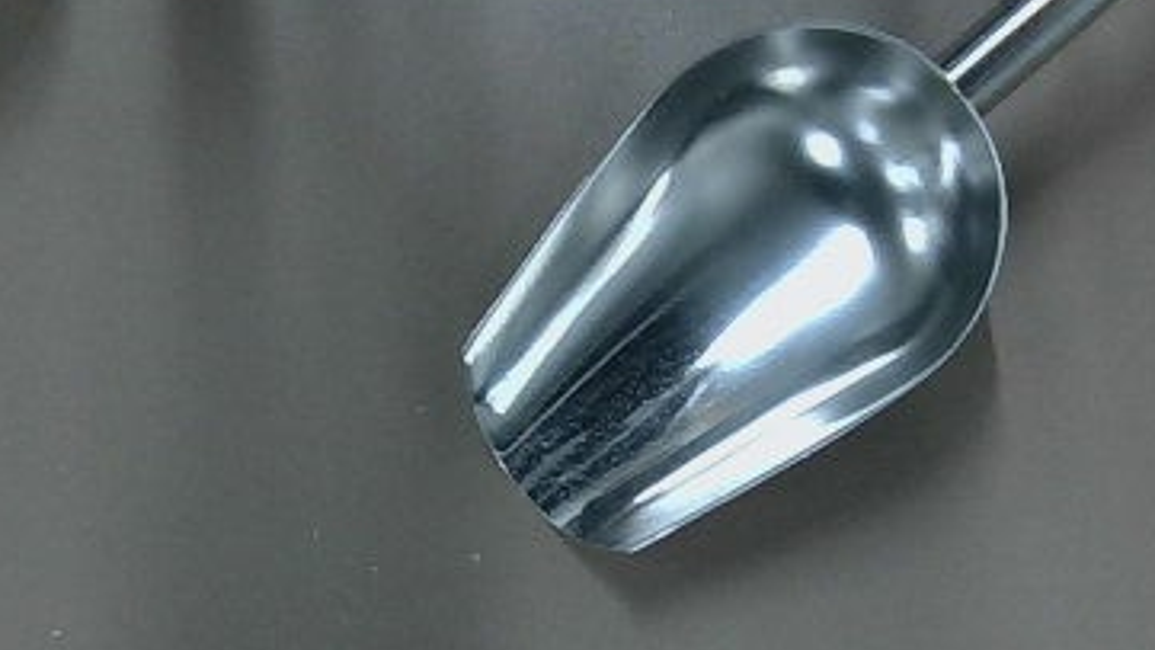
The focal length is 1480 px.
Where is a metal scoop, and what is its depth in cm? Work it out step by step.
Location: (779, 254)
Edges: (770, 33), (1001, 263)
Apparent span = sqrt((1001 - 770)^2 + (263 - 33)^2) = 326 px
Real span: about 7.9 cm
Distance = focal length * real span / apparent span = 1480 * 7.9 / 326 = 35.9 cm
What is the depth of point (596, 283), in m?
0.369
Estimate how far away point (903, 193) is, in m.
0.365
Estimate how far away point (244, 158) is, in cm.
40.8
